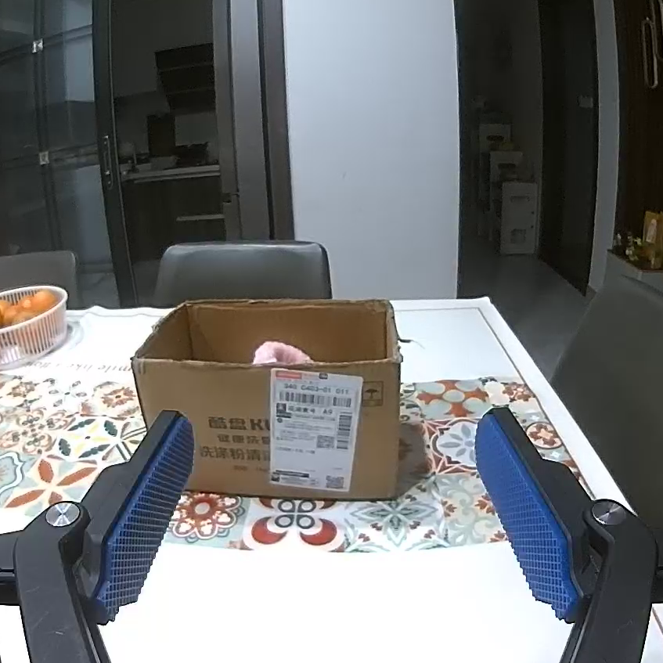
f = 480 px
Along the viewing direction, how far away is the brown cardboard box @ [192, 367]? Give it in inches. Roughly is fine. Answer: The brown cardboard box @ [192, 367] sits about 15 in away.
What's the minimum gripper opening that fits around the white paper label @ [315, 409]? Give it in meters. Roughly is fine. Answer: Best guess: 0.07 m.
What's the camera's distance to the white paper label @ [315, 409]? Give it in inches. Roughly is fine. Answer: About 15 in from the camera.
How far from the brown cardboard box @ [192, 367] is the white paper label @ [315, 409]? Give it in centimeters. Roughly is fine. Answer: Close to 11 cm.
